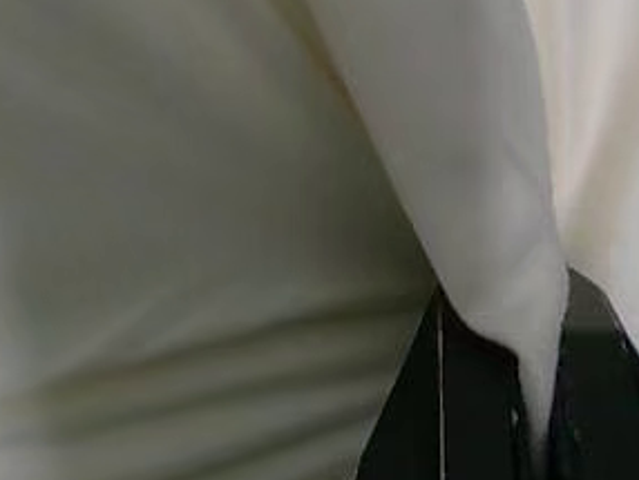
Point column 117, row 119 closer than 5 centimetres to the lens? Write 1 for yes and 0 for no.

0

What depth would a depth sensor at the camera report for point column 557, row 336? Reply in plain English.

I'd estimate 7.7 centimetres.

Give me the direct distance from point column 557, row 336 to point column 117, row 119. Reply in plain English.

Looks like 4.4 centimetres.

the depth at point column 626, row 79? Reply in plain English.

Its depth is about 10.6 centimetres.

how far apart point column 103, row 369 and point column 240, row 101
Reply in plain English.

Just about 3.0 centimetres.

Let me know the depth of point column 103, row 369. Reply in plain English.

Roughly 9.3 centimetres.

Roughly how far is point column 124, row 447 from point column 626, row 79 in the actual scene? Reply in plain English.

Roughly 7.0 centimetres.

